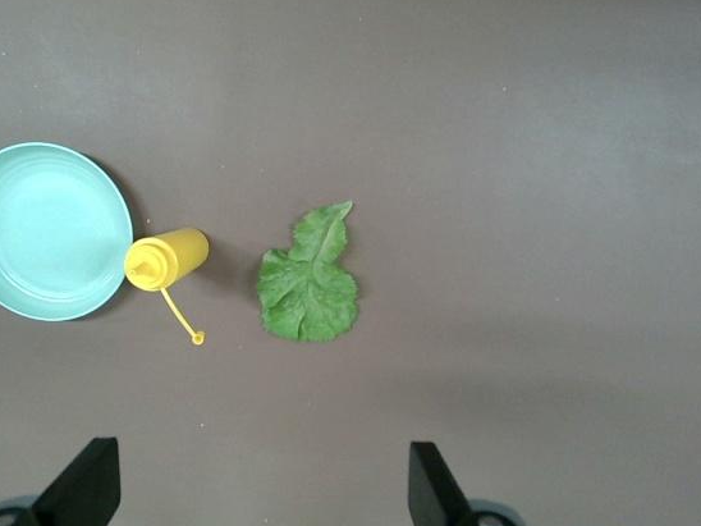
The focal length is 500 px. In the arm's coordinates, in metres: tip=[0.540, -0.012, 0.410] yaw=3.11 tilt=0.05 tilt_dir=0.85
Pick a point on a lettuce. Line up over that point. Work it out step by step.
Lettuce: pixel (310, 283)
Spot straight below the gripper: (298, 271)
Offset right in the picture ≈ 0.012 m
Offset up in the picture ≈ -0.015 m
Picture right, in the arm's axes = (cos(yaw), sin(yaw)) = (cos(3.11), sin(3.11)) = (-1.000, 0.032)
Picture up, in the arm's axes = (-sin(yaw), cos(yaw)) = (-0.032, -1.000)
Move = offset right * picture right + offset up * picture up = 0.012 * (-1.000, 0.032) + (-0.015) * (-0.032, -1.000) = (-0.012, 0.015) m
Goal = tip + move = (0.540, -0.012) + (-0.012, 0.015) = (0.528, 0.003) m
Length of the move = sqrt((-0.012)^2 + 0.015^2) = 0.019 m
Already lined up (within 0.02 m)? 0.019 < 0.02, so yes
